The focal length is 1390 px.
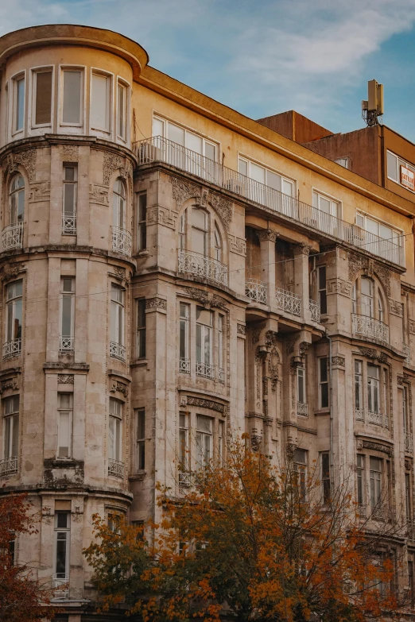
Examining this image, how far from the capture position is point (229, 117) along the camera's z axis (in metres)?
60.8

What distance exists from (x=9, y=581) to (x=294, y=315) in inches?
902

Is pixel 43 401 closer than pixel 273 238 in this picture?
Yes

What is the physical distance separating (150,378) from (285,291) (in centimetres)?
1107

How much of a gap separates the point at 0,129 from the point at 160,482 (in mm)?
15610

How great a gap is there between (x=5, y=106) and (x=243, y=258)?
465 inches

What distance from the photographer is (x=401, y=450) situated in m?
65.0

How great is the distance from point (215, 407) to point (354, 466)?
371 inches

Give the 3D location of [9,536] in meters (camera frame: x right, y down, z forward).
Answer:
(-6.25, 7.14, 43.88)

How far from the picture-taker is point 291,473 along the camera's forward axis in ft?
163

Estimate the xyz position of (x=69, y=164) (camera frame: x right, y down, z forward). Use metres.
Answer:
(-5.23, -5.55, 52.66)

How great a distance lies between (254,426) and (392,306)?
11830 millimetres

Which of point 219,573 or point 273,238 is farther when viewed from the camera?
point 273,238

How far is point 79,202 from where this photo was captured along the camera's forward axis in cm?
5200

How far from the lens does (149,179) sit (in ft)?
181

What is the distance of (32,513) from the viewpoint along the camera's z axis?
48156 mm

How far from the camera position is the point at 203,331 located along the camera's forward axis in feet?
182

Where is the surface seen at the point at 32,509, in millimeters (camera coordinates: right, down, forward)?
(-6083, 6929, 48375)

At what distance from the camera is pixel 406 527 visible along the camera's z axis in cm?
6431

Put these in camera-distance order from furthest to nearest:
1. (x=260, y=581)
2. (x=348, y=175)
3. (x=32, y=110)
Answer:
(x=348, y=175)
(x=32, y=110)
(x=260, y=581)

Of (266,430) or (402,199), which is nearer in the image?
(266,430)

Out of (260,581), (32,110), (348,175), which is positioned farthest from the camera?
(348,175)
